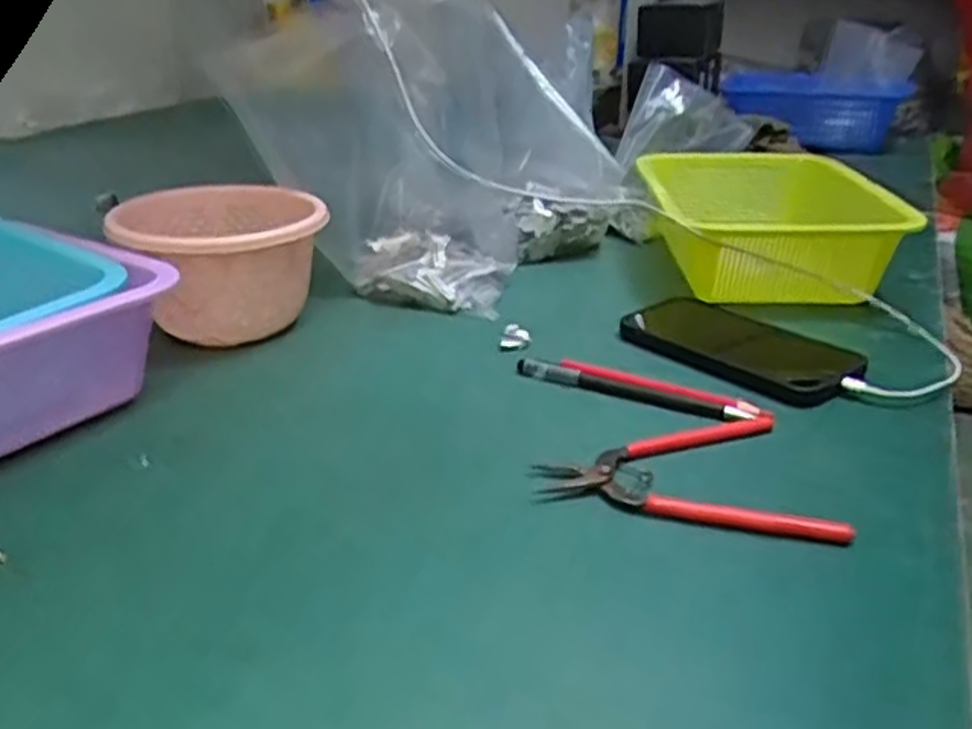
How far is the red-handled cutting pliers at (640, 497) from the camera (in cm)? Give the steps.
Edges: (535, 475), (852, 526)
Physical size parallel to the image plane ~ 17.6 cm
Size in the image = sqrt((852 - 535)**2 + (526 - 475)**2) = 321 px
Focal length ~ 860 px
Depth = focal length * physical size / size in the image = 860 * 17.6 / 321 = 47.2 cm
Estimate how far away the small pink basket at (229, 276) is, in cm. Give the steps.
Edges: (103, 221), (329, 221)
Physical size parallel to the image plane ~ 16.1 cm
Size in the image = 329 - 103 = 226 px
Depth = focal length * physical size / size in the image = 860 * 16.1 / 226 = 61.3 cm
